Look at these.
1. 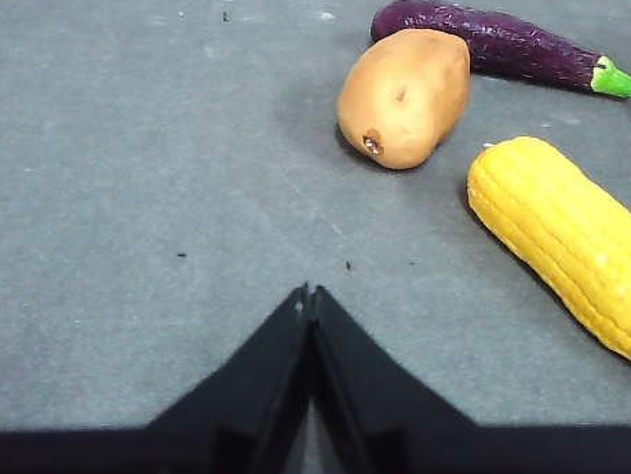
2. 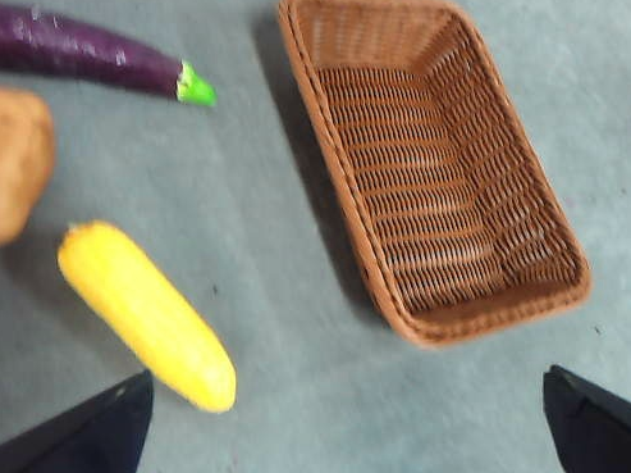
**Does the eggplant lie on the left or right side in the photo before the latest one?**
right

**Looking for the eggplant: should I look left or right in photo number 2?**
left

